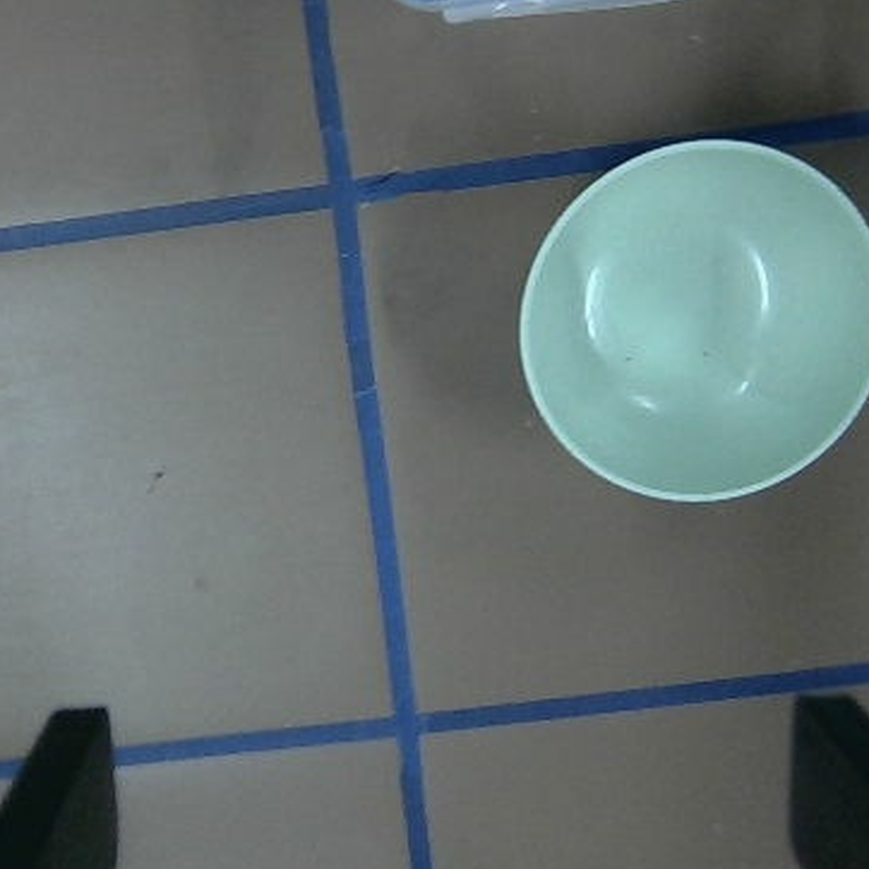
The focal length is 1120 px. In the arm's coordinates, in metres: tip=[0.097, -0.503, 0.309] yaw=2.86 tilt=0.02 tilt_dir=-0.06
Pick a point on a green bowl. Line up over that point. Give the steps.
Green bowl: at (706, 301)
Spot straight below the gripper: (409, 373)
Offset right in the image ≈ 0.122 m
Offset up in the image ≈ 0.029 m
Image right, in the arm's axes = (cos(yaw), sin(yaw)) = (cos(2.86), sin(2.86)) = (-0.961, 0.278)
Image up, in the arm's axes = (-sin(yaw), cos(yaw)) = (-0.278, -0.961)
Move = offset right · image right + offset up · image up = 0.122 · (-0.961, 0.278) + 0.029 · (-0.278, -0.961) = (-0.125, 0.006) m
New position = tip + move = (0.097, -0.503) + (-0.125, 0.006) = (-0.028, -0.497) m
Length of the move = √((-0.125)² + 0.006²) = 0.125 m
Lined up before moving (within 0.02 m)? 0.125 ≥ 0.02, so no
